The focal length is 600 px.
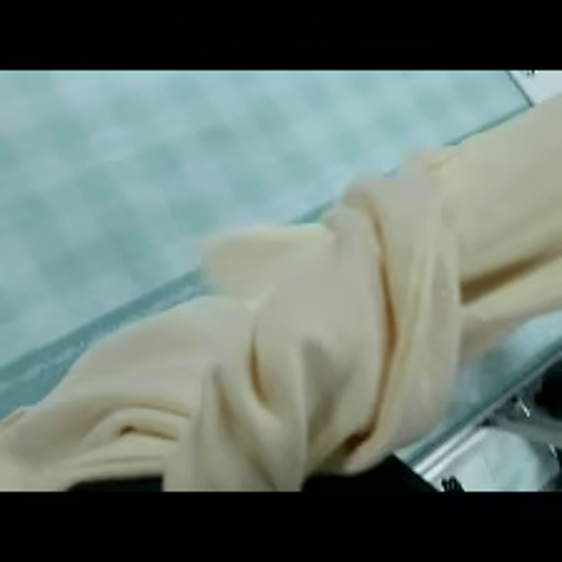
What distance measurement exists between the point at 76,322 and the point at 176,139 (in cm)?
24.7

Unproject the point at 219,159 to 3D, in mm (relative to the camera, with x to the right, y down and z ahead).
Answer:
(-50, -155, 711)

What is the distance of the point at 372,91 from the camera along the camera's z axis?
2.665 feet

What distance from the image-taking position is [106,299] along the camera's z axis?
62.0 centimetres

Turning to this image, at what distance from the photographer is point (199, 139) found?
0.712m

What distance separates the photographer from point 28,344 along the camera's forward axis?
58.4 cm

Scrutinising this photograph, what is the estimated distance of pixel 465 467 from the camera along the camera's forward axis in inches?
26.42

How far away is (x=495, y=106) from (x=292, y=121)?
1.058 ft

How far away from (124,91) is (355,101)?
30.0cm

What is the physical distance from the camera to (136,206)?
2.174ft

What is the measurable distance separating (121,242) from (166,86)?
0.691 feet

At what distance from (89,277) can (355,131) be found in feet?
1.281

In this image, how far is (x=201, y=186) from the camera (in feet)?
2.272

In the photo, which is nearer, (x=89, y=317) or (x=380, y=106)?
(x=89, y=317)

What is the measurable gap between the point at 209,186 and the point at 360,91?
0.266 meters

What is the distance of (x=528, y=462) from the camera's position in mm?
697

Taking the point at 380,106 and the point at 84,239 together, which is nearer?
the point at 84,239

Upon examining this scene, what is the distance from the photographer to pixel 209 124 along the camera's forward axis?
72.2cm

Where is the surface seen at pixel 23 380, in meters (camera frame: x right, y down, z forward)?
(-0.226, 0.085, 0.573)

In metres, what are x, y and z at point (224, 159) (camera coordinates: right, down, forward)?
(-0.044, -0.156, 0.713)
